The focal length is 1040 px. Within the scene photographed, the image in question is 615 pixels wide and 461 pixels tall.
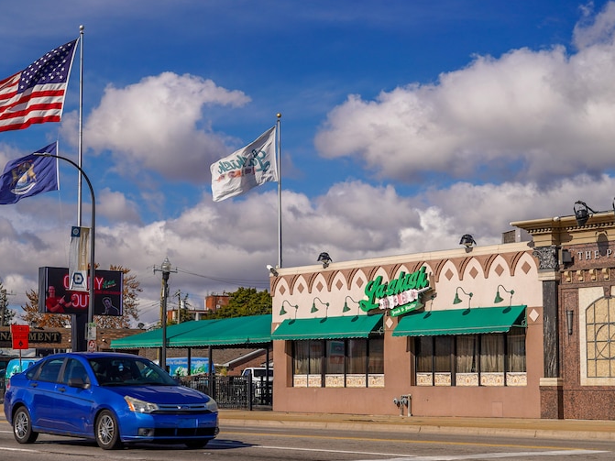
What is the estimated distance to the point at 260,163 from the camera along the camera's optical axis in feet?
131

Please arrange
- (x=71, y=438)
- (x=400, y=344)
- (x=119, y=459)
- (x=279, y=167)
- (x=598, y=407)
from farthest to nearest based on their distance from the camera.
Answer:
(x=279, y=167) > (x=400, y=344) > (x=598, y=407) > (x=71, y=438) > (x=119, y=459)

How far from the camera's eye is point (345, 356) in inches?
1433

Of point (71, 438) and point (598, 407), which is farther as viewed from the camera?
point (598, 407)

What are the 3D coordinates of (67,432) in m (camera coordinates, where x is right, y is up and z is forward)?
(-3.93, -3.30, 16.94)

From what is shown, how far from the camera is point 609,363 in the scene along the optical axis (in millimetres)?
28951

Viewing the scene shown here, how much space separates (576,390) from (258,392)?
624 inches

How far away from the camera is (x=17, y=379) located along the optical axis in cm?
1861

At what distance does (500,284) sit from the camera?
31604 millimetres

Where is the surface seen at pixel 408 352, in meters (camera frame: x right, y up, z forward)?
(3.29, -3.98, 34.04)

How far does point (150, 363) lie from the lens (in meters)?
17.5

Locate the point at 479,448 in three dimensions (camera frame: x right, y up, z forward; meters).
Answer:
(2.92, -3.70, 17.72)

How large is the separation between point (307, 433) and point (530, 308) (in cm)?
1019

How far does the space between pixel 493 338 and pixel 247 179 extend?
40.3 feet

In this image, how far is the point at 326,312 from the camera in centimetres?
3702

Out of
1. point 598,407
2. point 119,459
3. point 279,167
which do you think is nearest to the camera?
point 119,459

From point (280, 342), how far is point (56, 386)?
71.6ft

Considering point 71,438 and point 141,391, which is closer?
point 141,391

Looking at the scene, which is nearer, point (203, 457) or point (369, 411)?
point (203, 457)

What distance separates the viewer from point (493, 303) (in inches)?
1249

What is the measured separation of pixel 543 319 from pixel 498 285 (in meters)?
1.91

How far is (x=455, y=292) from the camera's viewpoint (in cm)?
3289

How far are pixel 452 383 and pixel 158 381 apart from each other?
56.6ft
